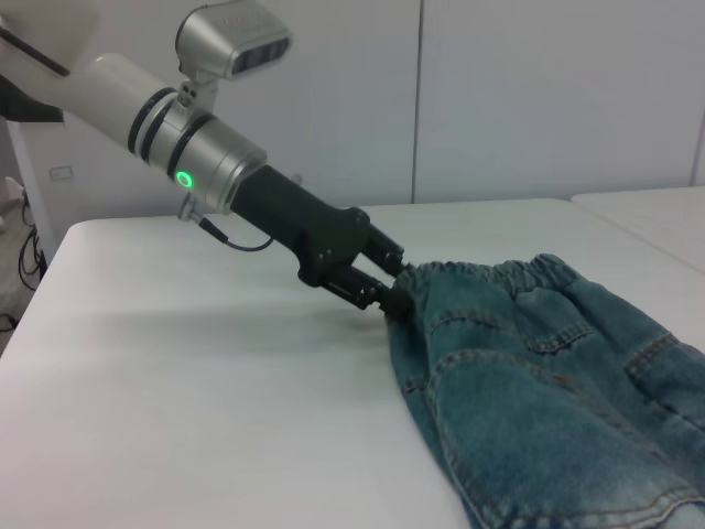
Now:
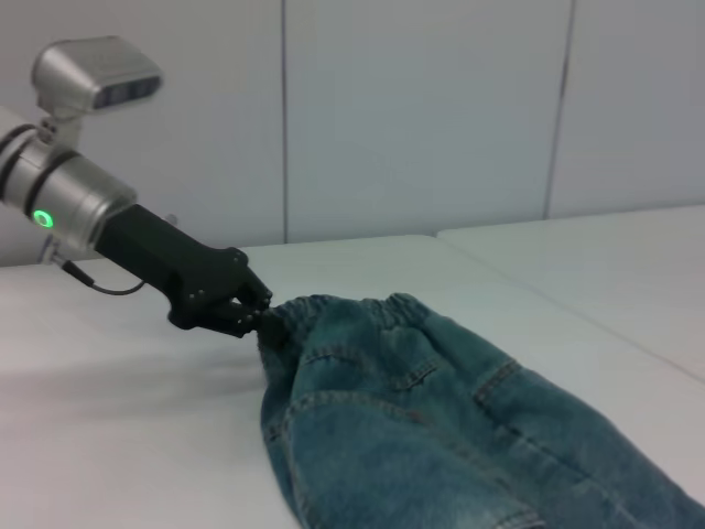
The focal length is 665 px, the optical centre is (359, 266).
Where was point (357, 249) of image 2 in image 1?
[486, 212]
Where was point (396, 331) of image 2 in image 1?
[536, 294]
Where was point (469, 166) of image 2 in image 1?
[611, 128]
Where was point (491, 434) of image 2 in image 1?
[643, 409]
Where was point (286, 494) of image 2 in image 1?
[431, 445]
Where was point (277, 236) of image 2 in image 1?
[404, 196]
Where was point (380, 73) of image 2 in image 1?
[522, 27]
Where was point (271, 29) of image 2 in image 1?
out of view
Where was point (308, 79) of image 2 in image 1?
[447, 34]
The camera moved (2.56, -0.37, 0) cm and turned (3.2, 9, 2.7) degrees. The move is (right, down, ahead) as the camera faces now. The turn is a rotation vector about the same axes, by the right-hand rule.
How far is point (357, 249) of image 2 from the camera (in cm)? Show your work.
Same point in image 1: (486, 212)
Lens distortion: small
Corrected for the turn = (486, 212) rotated by (-3.2, -9, -2.7) degrees = (378, 247)
Parallax in x = 378 - 357 = 21 px
Pixels from centre = 378 - 359 = 19 px
Depth = (focal length * move right - pixels from centre * move ahead) / parallax = (665 * 2.56 - 19 * 0) / 21 = (1702.4 - 0) / 21 = 1702.4 / 21 = 81.1 cm
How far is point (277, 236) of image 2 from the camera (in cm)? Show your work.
Same point in image 1: (404, 196)
Lens distortion: small
Corrected for the turn = (404, 196) rotated by (-3.2, -9, -2.7) degrees = (297, 234)
Parallax in x = 297 - 277 = 20 px
Pixels from centre = 297 - 359 = -62 px
Depth = (focal length * move right - pixels from centre * move ahead) / parallax = (665 * 2.56 - (-62) * 0) / 20 = (1702.4 - 0) / 20 = 1702.4 / 20 = 85.1 cm
